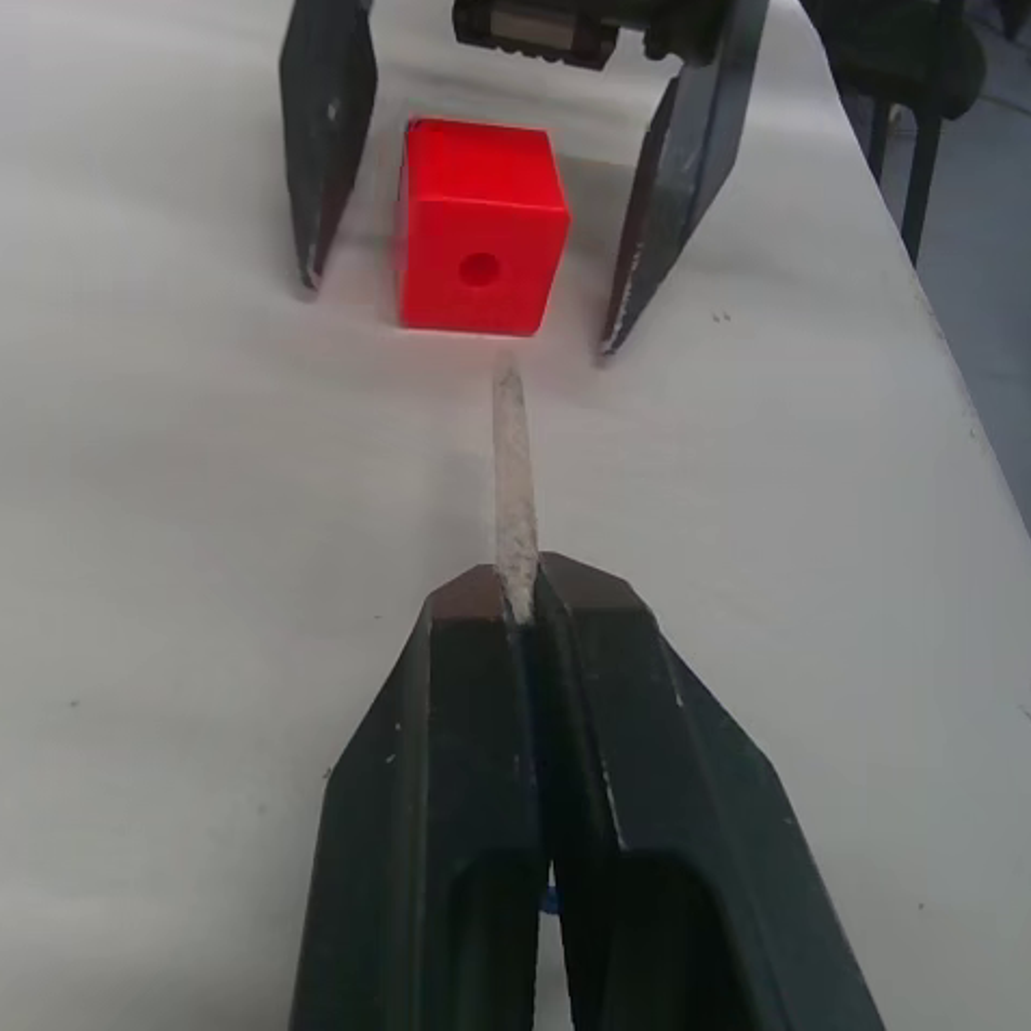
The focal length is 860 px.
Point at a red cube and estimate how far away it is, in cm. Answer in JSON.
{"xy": [483, 210], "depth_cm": 14.4}
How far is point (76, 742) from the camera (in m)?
0.104
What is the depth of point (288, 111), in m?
0.153
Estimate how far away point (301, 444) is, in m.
0.137
